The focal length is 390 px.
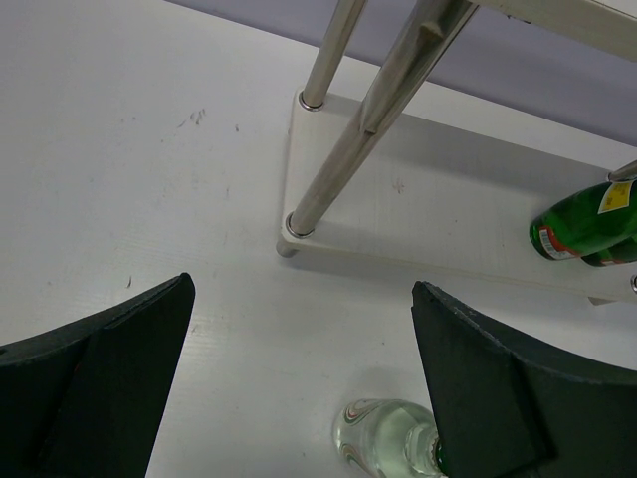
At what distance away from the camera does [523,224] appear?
0.480 m

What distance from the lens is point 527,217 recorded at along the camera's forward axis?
486 mm

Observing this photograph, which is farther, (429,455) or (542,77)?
(542,77)

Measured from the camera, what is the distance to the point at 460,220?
1.485ft

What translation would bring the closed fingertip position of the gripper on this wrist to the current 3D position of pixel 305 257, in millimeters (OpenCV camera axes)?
(-8, 1, 300)

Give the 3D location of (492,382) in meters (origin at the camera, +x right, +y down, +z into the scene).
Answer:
(0.037, 0.030, 0.083)

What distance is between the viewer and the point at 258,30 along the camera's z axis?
1.802 ft

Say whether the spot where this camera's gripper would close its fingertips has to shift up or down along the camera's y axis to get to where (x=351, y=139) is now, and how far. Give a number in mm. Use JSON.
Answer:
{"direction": "up", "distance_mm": 84}

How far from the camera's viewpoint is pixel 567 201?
1.431ft

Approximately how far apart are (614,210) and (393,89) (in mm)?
316

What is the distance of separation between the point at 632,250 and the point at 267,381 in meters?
0.428

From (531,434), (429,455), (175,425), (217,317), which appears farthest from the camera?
(217,317)

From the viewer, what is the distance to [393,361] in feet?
1.433

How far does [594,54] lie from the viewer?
1.825 ft

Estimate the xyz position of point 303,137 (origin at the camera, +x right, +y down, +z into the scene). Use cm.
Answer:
(-1.5, -11.3, 42.6)

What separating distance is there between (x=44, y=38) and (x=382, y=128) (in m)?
0.450

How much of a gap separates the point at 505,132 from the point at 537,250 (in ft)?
0.808

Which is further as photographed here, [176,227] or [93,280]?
[176,227]

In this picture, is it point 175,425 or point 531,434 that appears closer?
point 531,434

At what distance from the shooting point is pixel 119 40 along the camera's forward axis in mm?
478

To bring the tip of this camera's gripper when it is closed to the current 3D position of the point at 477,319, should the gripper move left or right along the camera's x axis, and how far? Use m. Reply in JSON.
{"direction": "right", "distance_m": 0.049}

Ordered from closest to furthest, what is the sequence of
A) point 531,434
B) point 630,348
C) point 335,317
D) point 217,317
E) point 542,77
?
point 531,434
point 217,317
point 335,317
point 630,348
point 542,77

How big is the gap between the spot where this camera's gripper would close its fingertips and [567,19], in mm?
154

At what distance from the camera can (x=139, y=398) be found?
107mm

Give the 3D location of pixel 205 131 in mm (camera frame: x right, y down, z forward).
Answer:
(-135, -132, 469)

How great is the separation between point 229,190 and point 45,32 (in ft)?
0.941

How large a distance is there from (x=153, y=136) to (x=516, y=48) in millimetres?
512
